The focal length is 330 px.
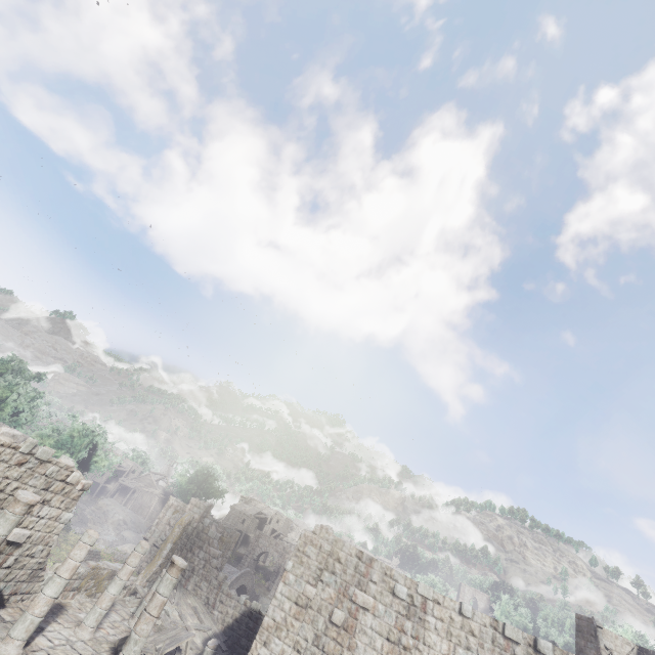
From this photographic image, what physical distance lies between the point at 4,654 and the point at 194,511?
13589 millimetres

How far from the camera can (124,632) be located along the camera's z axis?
1452 cm

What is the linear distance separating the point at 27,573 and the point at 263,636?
30.7ft

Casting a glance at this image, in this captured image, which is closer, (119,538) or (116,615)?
(116,615)

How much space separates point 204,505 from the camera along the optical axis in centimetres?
2300

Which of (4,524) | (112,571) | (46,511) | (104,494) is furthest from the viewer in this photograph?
(104,494)

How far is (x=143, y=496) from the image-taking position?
66.9m

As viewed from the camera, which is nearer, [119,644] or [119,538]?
[119,644]

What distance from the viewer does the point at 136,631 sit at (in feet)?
31.9

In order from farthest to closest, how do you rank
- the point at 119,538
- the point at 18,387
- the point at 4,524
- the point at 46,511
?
1. the point at 119,538
2. the point at 18,387
3. the point at 46,511
4. the point at 4,524

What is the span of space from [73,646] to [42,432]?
71.3 feet

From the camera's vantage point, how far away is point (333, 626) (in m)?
11.7

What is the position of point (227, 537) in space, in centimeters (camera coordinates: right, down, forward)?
(-912, 1922, 2992)

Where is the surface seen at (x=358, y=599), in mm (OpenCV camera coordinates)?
(1143, 9950, 11992)

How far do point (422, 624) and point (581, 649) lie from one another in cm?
2669

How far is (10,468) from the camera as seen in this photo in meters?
10.9

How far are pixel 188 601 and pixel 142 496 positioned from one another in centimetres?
5887

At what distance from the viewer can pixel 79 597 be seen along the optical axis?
15164 millimetres

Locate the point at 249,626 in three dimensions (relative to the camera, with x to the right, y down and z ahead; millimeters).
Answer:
(-4576, 17496, 19141)

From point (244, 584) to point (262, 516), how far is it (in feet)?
83.7

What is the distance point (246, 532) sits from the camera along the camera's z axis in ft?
210

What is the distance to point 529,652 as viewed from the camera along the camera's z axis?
1095 centimetres

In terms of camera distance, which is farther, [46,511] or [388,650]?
[46,511]
